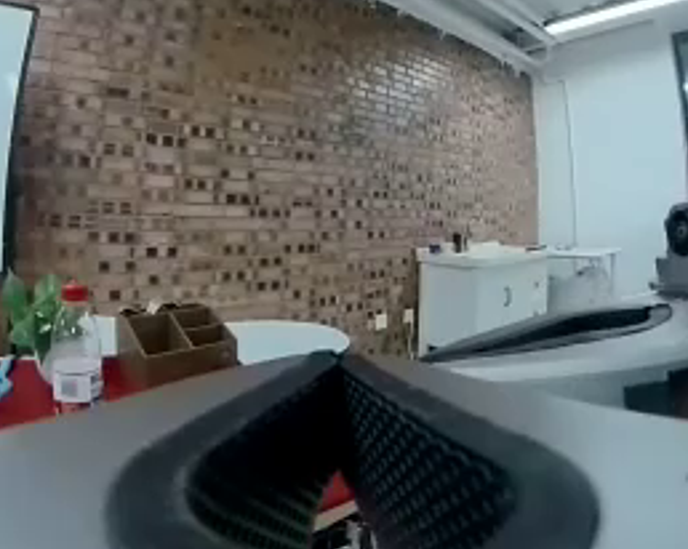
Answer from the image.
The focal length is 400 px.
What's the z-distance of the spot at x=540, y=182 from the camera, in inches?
Roughly 143.7in
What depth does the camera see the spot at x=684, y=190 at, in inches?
Roughly 111.2in
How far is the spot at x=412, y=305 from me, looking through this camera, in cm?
Roughly 272.9cm
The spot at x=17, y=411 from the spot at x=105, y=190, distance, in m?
Roughly 1.208m
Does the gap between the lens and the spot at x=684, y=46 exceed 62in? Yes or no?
Yes
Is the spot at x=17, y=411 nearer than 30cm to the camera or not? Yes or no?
No
